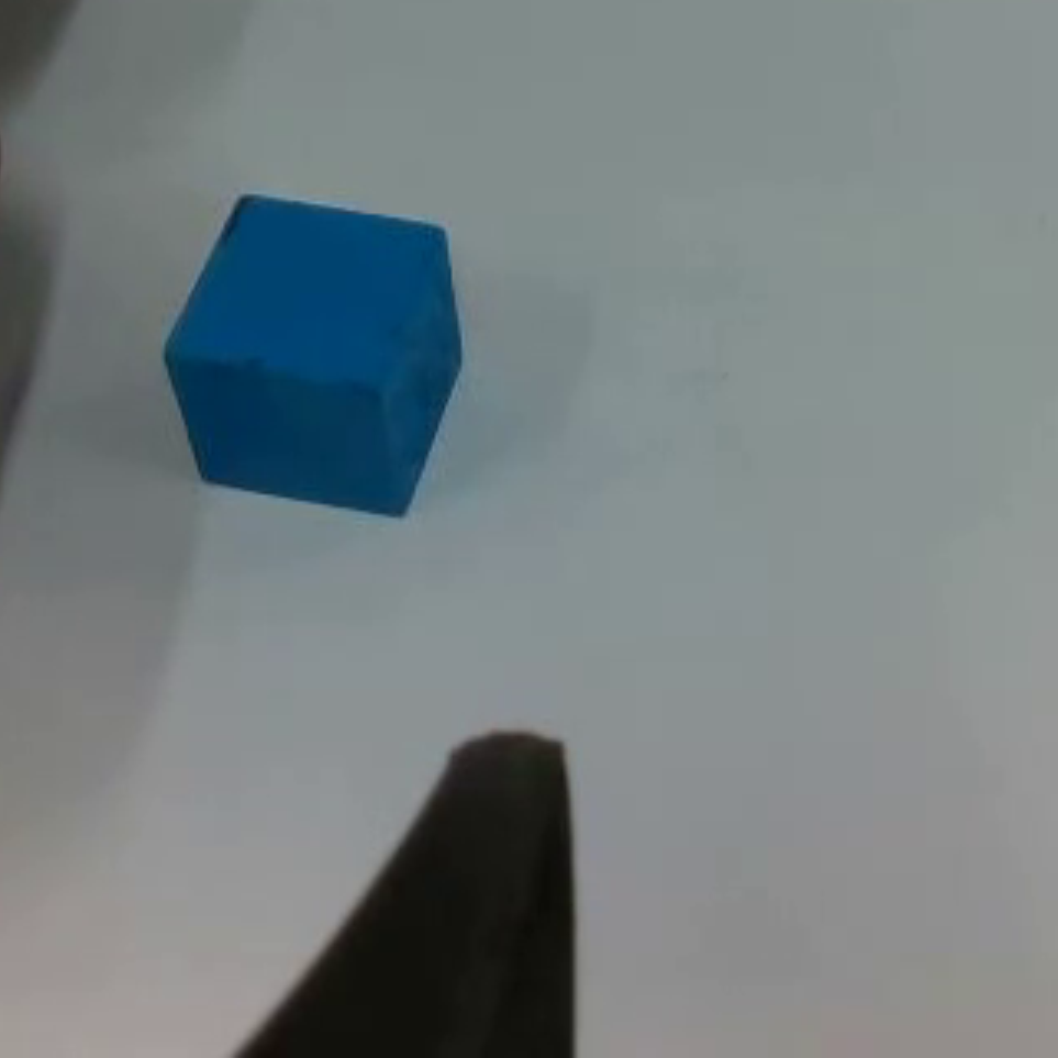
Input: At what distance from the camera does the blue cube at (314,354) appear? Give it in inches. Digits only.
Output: 17.1
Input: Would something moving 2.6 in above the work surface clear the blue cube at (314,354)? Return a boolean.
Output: true
